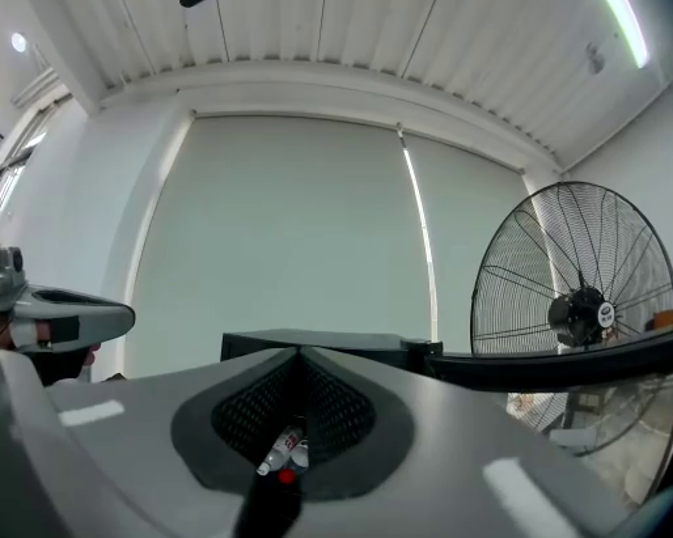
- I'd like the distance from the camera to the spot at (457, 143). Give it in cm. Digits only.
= 147.1
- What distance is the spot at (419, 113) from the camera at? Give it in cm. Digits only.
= 135.3
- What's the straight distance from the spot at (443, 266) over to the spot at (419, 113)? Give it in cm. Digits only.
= 128.4
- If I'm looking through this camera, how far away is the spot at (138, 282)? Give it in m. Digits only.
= 0.785
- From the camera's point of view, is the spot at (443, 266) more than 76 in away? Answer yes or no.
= No.
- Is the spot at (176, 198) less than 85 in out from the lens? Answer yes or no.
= Yes.
